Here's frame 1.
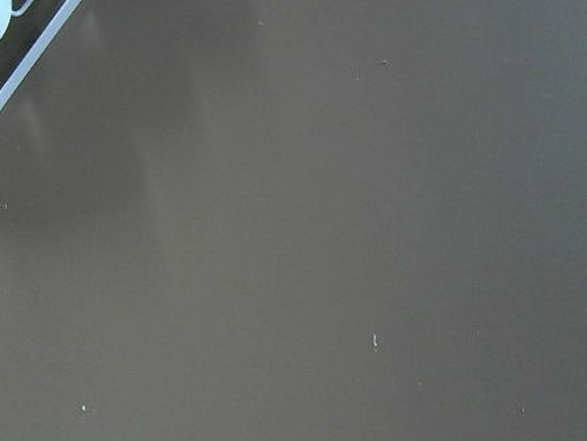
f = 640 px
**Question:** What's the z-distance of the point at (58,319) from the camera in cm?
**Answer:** The depth is 44.0 centimetres.

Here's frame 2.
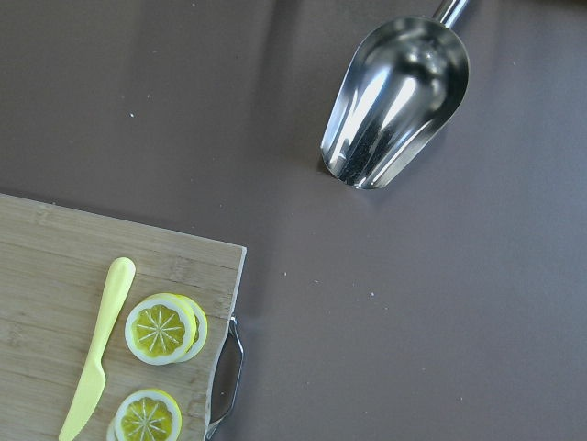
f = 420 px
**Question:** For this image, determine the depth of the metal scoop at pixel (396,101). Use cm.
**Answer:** Depth: 36.6 centimetres.

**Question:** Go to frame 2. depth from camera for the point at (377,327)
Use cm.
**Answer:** I'd say 38.5 centimetres.

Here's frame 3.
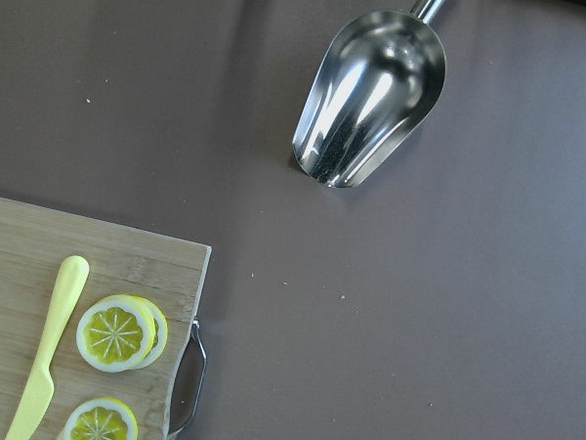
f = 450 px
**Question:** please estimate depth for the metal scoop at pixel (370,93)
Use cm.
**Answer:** It's about 37.4 centimetres away.

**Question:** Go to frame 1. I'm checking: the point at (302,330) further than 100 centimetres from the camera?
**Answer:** No

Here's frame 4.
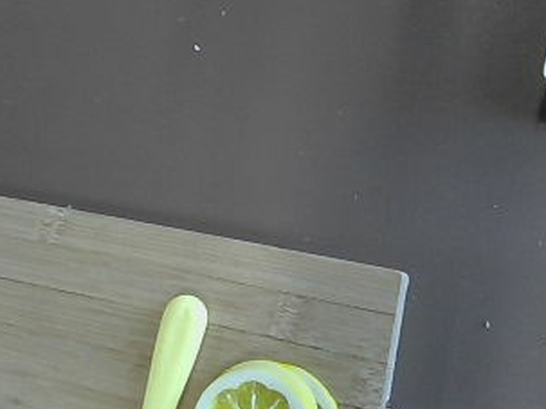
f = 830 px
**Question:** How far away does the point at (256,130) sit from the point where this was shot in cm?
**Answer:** 43.3 centimetres, roughly.

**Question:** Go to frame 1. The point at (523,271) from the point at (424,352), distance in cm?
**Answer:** 8.6 centimetres or so.

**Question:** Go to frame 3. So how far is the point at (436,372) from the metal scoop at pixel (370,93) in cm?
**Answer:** I'd say 24.7 centimetres.

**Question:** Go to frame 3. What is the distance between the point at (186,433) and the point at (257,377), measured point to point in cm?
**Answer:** I get 7.7 centimetres.

